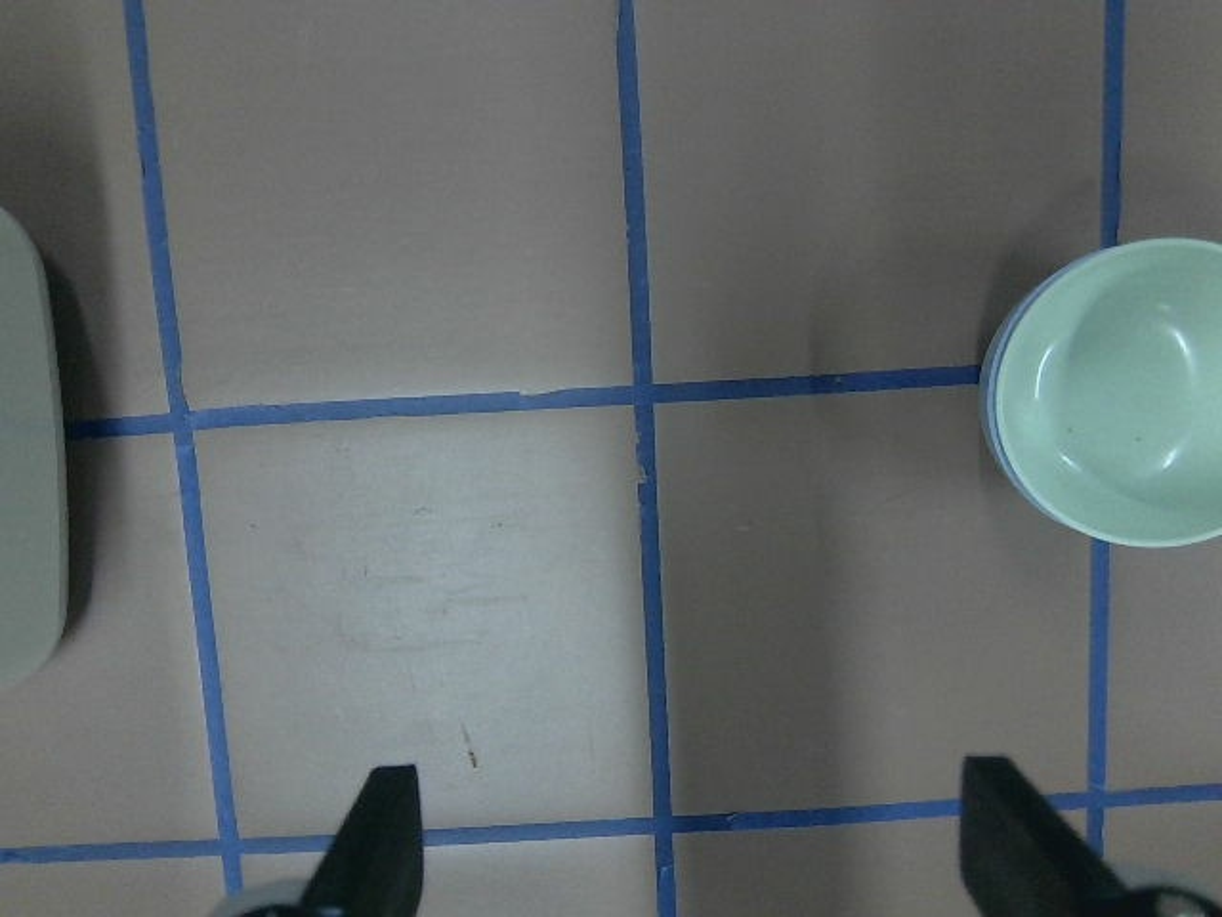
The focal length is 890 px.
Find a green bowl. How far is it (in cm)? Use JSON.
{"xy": [1100, 373], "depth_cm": 44.8}
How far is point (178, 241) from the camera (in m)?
0.451
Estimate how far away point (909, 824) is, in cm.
49.3
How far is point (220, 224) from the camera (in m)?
0.450
